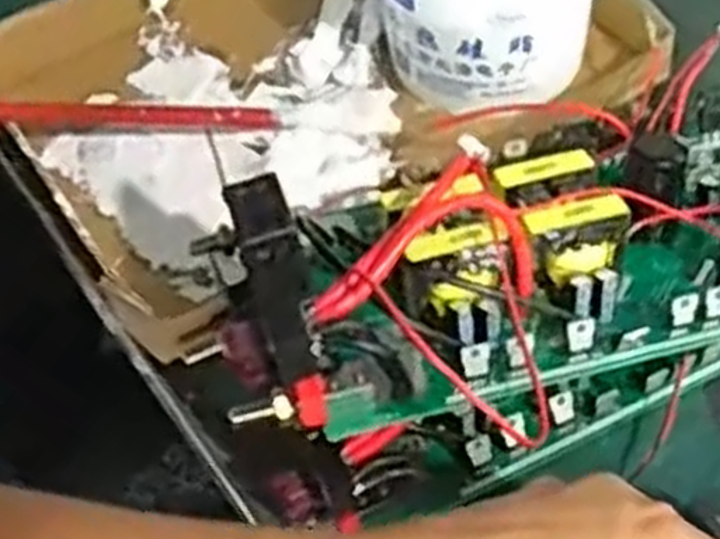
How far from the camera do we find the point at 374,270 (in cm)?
38.6

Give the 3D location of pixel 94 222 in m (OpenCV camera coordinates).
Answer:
(-0.133, -0.023, 0.574)

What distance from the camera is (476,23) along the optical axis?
1.752 ft

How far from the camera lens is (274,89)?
0.61 m

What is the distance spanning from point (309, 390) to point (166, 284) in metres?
0.17

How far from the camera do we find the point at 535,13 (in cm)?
53.8

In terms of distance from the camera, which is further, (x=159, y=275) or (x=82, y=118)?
(x=82, y=118)

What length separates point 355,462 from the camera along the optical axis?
0.42 metres

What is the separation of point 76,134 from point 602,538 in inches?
15.32

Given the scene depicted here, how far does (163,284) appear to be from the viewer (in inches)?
21.54

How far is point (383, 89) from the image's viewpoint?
0.60m

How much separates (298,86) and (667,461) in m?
0.29

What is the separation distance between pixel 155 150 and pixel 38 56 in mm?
92

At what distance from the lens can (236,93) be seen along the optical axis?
2.056 ft

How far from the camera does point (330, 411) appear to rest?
398 mm

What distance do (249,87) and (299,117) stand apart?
0.05m

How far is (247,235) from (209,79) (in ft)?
0.74

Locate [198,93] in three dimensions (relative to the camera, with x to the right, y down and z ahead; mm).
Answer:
(-87, -95, 622)

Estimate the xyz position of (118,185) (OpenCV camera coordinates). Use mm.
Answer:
(-123, -42, 587)
